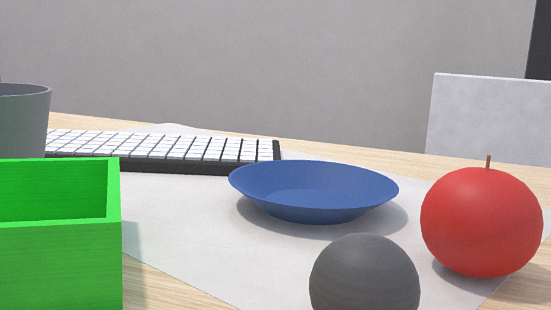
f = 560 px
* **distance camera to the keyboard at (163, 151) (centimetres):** 60
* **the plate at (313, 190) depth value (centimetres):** 53
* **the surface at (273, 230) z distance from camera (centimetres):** 44
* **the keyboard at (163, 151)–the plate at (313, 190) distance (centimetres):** 18
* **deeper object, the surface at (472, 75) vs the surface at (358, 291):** surface at (472, 75)
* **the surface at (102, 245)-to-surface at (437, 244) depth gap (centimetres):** 6
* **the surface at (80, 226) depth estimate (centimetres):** 29
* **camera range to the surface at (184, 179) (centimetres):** 56
